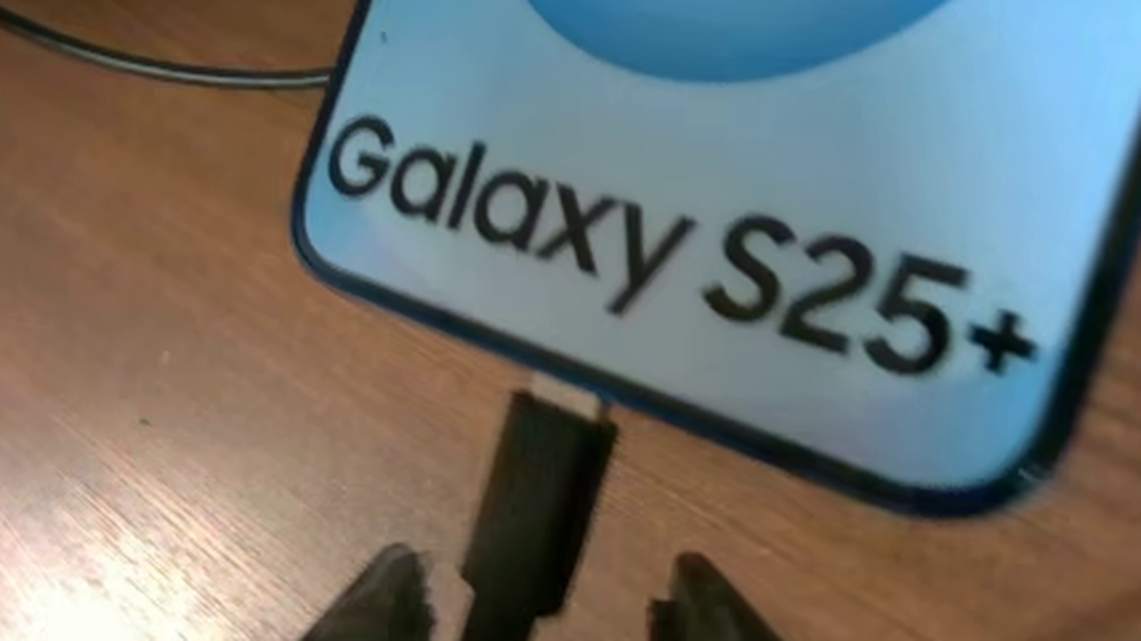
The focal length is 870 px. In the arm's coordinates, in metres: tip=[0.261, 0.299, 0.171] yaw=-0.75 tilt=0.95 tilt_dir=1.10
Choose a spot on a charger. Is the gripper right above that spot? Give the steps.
Charger: at (541, 498)
Spot straight below the gripper: (549, 590)
Offset right in the picture ≈ 0.008 m
Offset up in the picture ≈ 0.005 m
Picture right, in the arm's axes = (cos(yaw), sin(yaw)) = (cos(-0.75), sin(-0.75)) = (0.732, -0.682)
Picture up, in the arm's axes = (-sin(yaw), cos(yaw)) = (0.682, 0.732)
Move = offset right × picture right + offset up × picture up = 0.008 × (0.732, -0.682) + 0.005 × (0.682, 0.732) = (0.009, -0.002) m
Target = tip + move = (0.261, 0.299) + (0.009, -0.002) = (0.270, 0.297) m
Length of the move = √(0.009² + (-0.002)²) = 0.009 m
Lined up (within 0.02 m)? 0.009 < 0.02, so yes
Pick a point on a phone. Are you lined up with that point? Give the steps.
Phone: at (772, 115)
Spot straight below the gripper: (549, 590)
Offset right in the picture ≈ 0.033 m
Offset up in the picture ≈ 0.031 m
Picture right, in the arm's axes = (cos(yaw), sin(yaw)) = (cos(-0.75), sin(-0.75)) = (0.732, -0.682)
Picture up, in the arm's axes = (-sin(yaw), cos(yaw)) = (0.682, 0.732)
Move = offset right × picture right + offset up × picture up = 0.033 × (0.732, -0.682) + 0.031 × (0.682, 0.732) = (0.045, 0.000) m
Target = tip + move = (0.261, 0.299) + (0.045, 0.000) = (0.306, 0.299) m
Length of the move = √(0.045² + 0.000²) = 0.045 m
Lined up (within 0.02 m)? 0.045 ≥ 0.02, so no
